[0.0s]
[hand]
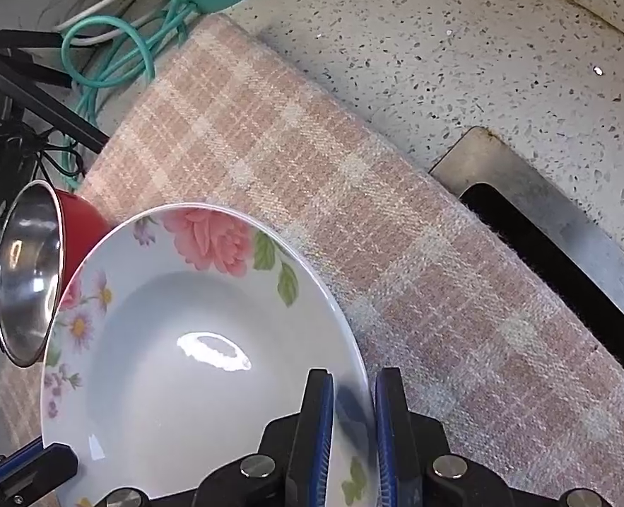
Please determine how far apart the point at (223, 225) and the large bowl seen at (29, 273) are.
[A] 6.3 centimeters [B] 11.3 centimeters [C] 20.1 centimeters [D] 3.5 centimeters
[C] 20.1 centimeters
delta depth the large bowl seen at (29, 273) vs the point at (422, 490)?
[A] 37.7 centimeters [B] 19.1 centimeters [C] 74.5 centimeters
[B] 19.1 centimeters
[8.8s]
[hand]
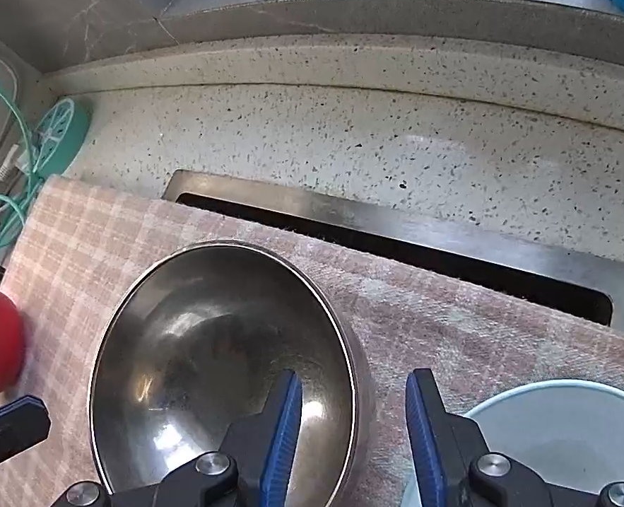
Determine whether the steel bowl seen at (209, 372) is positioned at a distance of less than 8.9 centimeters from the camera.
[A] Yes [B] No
[B] No
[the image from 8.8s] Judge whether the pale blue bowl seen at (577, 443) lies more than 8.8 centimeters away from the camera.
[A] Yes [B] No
[A] Yes
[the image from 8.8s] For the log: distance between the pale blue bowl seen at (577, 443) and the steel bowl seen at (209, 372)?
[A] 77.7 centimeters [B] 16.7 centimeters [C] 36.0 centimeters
[B] 16.7 centimeters
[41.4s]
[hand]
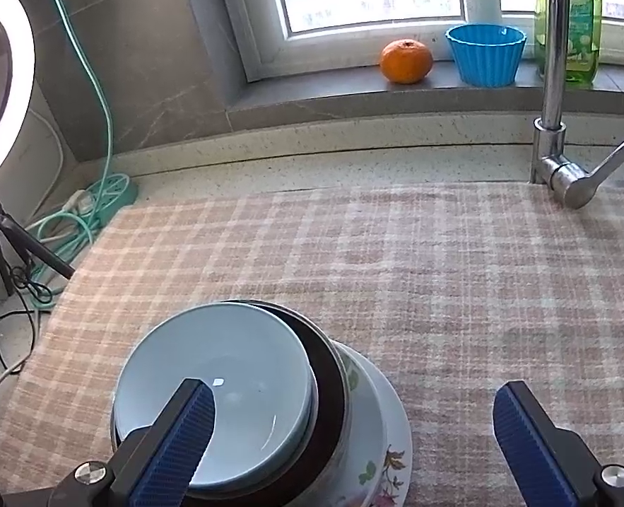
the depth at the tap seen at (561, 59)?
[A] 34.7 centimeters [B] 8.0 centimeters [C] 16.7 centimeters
[A] 34.7 centimeters
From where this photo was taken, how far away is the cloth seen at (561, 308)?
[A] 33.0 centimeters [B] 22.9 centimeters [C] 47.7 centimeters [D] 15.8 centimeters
[A] 33.0 centimeters
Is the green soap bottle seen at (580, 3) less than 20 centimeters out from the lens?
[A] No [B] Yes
[A] No
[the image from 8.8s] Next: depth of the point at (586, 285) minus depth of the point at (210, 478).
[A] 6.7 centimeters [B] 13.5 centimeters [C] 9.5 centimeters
[B] 13.5 centimeters
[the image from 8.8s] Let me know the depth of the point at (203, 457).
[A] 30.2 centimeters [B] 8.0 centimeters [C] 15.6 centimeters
[B] 8.0 centimeters
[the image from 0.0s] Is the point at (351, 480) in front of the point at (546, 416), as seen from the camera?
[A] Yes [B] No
[A] Yes
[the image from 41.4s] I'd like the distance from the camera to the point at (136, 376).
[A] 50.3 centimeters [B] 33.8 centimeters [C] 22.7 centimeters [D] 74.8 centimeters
[C] 22.7 centimeters
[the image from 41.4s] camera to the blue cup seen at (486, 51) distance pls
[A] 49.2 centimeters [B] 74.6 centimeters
[A] 49.2 centimeters
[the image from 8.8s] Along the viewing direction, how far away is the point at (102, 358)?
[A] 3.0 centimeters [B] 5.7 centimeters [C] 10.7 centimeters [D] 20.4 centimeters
[D] 20.4 centimeters
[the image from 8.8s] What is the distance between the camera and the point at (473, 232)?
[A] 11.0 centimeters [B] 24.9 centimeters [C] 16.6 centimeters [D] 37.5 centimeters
[B] 24.9 centimeters
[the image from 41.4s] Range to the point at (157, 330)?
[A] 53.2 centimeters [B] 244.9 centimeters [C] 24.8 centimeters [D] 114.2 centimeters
[C] 24.8 centimeters
